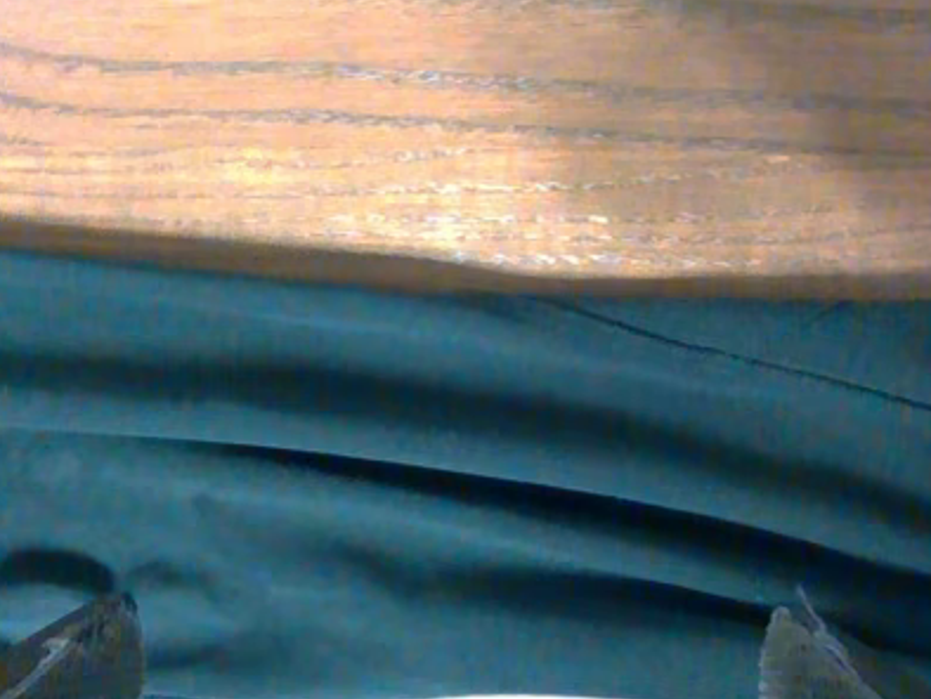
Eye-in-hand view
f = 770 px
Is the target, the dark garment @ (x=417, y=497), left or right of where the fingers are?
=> Left
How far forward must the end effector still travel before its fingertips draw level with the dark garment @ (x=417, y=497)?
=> 9.7 centimeters
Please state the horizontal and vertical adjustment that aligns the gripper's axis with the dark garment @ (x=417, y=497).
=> Left by 1.0 centimeters / down by 4.0 centimeters
